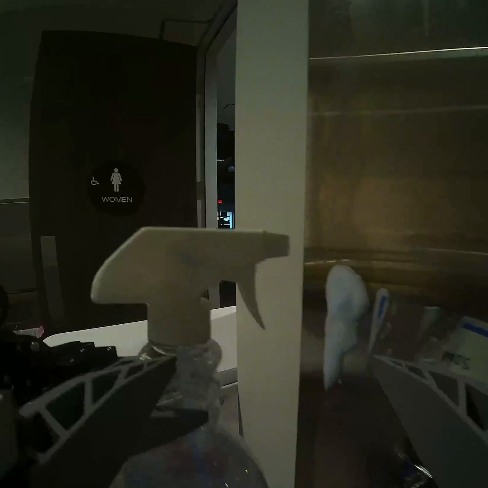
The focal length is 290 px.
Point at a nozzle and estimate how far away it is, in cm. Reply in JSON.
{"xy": [187, 262], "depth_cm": 15.0}
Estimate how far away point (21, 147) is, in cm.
136.1
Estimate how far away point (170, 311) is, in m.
0.152
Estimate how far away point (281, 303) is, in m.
0.378
